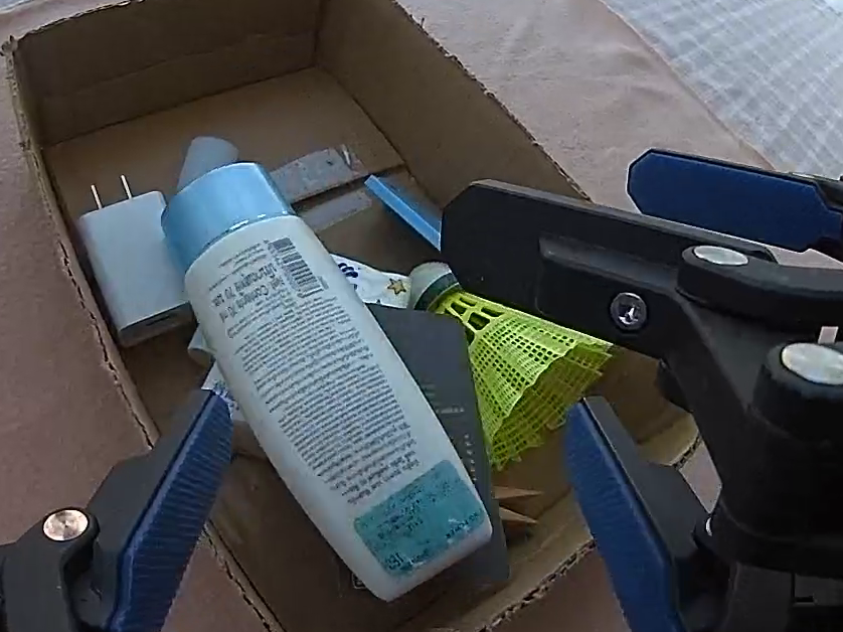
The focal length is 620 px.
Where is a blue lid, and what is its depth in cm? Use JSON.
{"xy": [234, 197], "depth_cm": 20.0}
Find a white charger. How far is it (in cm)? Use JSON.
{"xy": [134, 270], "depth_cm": 20.2}
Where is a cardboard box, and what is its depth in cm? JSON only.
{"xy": [296, 60], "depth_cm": 31.1}
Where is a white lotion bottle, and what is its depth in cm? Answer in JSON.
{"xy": [341, 415], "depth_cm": 15.7}
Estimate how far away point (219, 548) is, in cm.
12.9
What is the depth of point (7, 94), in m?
0.266
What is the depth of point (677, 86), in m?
0.427
